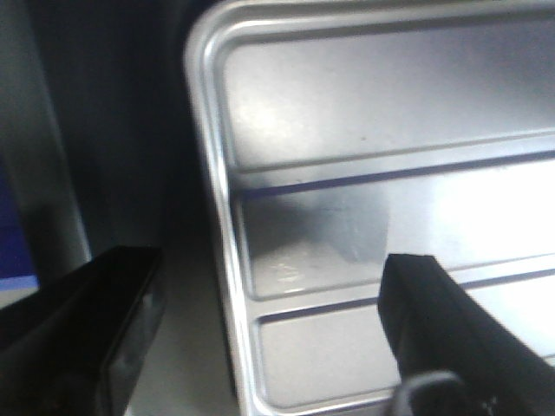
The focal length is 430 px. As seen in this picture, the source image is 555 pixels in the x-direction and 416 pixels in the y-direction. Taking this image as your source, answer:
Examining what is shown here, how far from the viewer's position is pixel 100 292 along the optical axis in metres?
0.089

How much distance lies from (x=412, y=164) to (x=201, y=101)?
6.8 centimetres

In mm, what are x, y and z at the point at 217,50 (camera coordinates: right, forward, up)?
(-13, 113, 37)

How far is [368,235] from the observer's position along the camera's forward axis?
13.9 centimetres

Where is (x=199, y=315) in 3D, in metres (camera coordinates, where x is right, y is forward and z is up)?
(-0.023, 0.146, -0.043)

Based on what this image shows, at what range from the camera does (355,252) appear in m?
0.141

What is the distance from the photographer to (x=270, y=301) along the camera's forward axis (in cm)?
14.3

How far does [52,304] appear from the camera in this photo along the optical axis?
0.263ft

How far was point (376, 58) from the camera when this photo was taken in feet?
0.399

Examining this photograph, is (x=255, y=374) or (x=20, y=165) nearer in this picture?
(x=20, y=165)

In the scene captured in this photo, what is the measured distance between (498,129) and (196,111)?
0.093 metres

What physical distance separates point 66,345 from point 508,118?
13.3 centimetres

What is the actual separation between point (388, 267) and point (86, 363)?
0.237 ft

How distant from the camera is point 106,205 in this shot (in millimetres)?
129

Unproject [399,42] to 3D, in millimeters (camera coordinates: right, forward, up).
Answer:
(38, 121, 42)

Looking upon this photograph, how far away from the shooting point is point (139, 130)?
122 mm

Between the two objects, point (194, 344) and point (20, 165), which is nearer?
point (20, 165)

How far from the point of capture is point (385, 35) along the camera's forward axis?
120mm

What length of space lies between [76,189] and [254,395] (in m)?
0.094

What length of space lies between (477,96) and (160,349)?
0.132 meters
